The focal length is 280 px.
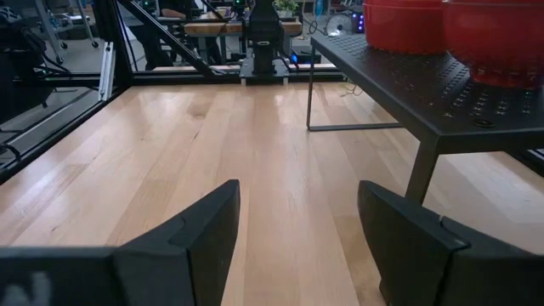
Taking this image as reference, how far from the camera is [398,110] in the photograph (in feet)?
0.600

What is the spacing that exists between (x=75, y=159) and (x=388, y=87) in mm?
459

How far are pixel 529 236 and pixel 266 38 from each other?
1.946 ft

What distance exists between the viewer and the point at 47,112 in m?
0.609

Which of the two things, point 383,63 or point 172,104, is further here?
point 172,104

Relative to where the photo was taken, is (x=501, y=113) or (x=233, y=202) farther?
(x=501, y=113)

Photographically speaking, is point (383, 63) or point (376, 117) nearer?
point (383, 63)

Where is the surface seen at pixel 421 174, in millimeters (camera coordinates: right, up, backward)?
(87, -12, -158)

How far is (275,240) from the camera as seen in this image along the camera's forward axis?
289 mm

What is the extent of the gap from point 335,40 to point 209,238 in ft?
1.237

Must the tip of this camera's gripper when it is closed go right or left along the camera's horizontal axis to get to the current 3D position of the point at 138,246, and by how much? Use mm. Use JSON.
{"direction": "left", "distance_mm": 38}

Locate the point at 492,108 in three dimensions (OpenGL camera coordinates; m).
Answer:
(0.138, 0.028, -0.169)

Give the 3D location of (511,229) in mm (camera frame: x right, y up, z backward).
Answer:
(261, -82, -296)

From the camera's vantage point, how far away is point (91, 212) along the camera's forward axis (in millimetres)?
325

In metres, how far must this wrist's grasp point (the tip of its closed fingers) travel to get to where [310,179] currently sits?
0.273

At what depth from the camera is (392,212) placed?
0.081 m

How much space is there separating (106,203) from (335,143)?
1.135ft

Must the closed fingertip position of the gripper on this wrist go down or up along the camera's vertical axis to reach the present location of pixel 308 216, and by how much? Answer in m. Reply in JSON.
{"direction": "down", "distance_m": 0.054}

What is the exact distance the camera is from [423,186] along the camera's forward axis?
15.7 cm

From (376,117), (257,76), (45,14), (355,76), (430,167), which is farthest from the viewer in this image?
(45,14)

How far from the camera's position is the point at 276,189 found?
36.1 cm

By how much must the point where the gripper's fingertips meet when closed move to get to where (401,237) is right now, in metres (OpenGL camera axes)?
(0.026, -0.005, 0.032)

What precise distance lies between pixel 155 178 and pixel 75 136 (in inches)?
9.51

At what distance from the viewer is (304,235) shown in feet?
0.968

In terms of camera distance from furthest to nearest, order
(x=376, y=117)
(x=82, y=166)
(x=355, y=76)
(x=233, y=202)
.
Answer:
(x=376, y=117), (x=82, y=166), (x=355, y=76), (x=233, y=202)

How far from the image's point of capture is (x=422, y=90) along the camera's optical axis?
19.9 centimetres

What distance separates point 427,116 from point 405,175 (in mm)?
250
